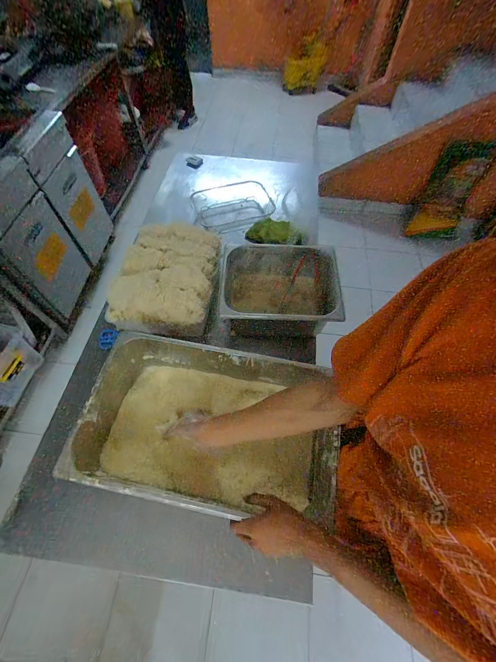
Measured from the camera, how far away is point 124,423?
27.83 inches

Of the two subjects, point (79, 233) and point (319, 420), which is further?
point (79, 233)

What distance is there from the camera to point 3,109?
1522 mm

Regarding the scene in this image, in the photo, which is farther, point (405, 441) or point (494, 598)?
point (405, 441)

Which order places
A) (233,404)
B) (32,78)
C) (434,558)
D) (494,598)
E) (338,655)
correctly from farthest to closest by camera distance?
(32,78), (338,655), (233,404), (434,558), (494,598)

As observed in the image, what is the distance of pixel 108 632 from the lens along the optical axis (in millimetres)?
1240

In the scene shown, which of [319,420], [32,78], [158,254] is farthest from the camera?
[32,78]

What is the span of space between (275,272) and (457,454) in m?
0.751

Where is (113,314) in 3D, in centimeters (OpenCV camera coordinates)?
(-37.2, -4.7, 79.9)

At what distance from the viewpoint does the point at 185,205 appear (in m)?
1.445

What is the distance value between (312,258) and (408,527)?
0.743 meters

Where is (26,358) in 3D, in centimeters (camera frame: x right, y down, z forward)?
(-121.2, 14.8, 157.6)

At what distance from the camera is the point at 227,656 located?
1254mm

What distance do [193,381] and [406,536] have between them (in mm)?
554

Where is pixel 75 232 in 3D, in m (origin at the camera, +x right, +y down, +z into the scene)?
(-1.120, -0.637, 1.873)

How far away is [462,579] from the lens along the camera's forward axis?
27.0cm

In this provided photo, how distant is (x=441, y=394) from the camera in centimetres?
28.2

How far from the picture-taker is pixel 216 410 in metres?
0.723

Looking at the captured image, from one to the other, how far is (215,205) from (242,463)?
3.207ft

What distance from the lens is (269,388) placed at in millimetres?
756

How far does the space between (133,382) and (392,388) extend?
2.191ft

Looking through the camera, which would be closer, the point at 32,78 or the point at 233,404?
the point at 233,404

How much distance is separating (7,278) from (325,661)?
7.832 ft
